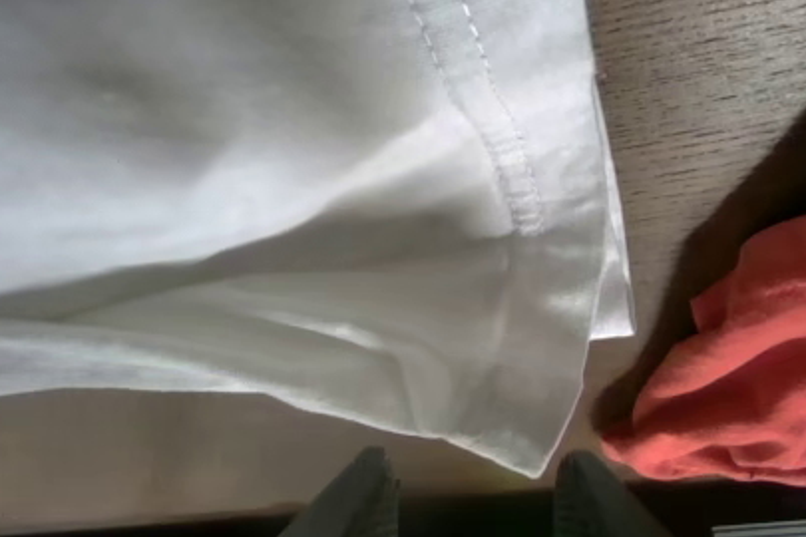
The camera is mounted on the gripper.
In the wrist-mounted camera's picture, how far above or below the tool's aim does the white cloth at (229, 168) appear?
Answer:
up: 34 millimetres
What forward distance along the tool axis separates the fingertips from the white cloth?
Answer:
44 millimetres
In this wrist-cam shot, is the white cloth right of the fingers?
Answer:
no
